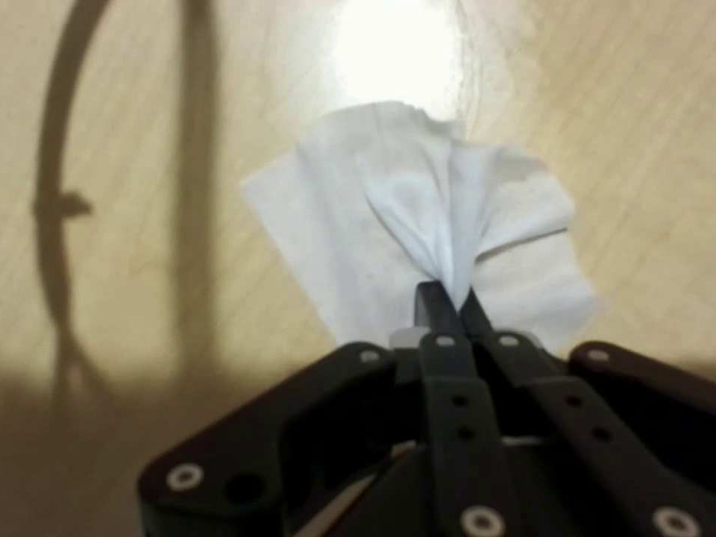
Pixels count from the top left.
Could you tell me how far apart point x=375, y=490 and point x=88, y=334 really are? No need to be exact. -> ~14 centimeters
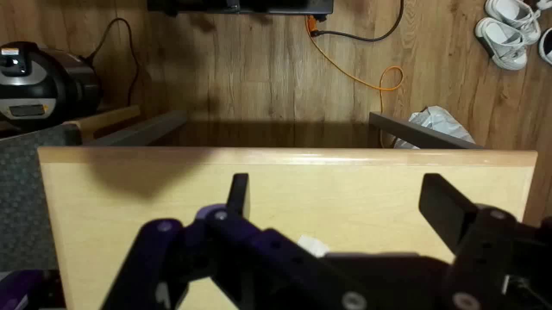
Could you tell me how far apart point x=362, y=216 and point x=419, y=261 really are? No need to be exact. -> ~53 centimeters
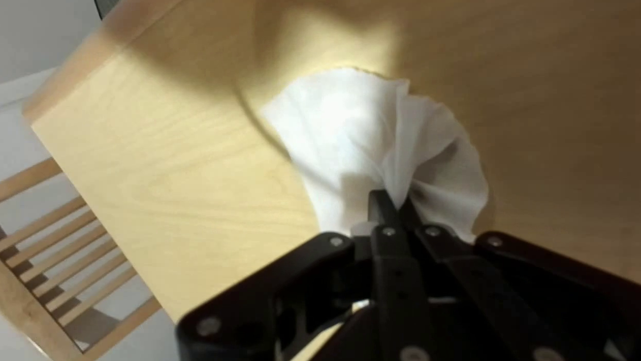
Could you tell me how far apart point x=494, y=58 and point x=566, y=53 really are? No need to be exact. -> ~2 centimeters
